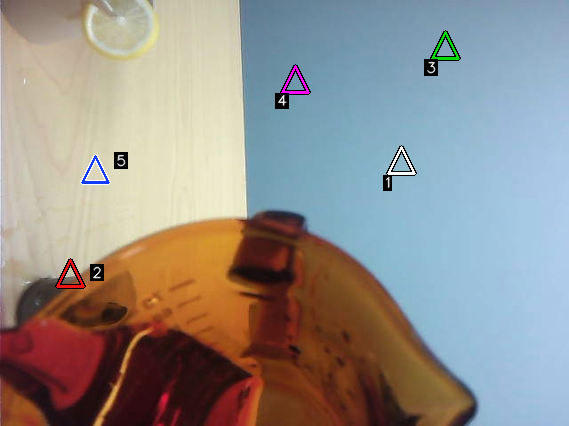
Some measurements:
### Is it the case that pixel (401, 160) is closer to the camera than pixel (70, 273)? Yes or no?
no

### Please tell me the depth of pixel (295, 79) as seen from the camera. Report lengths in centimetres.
70 centimeters

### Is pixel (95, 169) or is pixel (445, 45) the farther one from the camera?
pixel (445, 45)

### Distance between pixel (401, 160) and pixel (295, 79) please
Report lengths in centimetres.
24 centimeters

